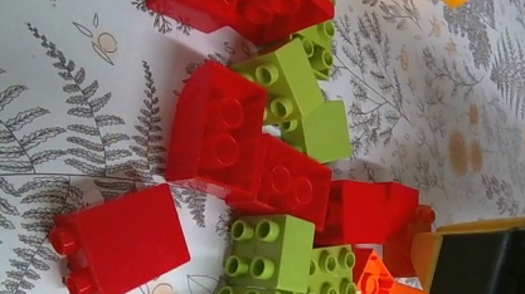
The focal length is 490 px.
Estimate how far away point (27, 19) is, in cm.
16.1
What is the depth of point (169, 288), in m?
0.198
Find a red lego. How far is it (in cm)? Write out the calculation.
Location: (122, 243)
Edges: (68, 263), (180, 228)
Size in the image = √((180 - 68)² + (263 - 228)²) = 117 px
Actual size ≈ 4.0 cm
Distance from the camera = focal length × actual size / size in the image = 490 × 4.0 / 117 = 16.8 cm
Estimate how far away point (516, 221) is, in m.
0.310
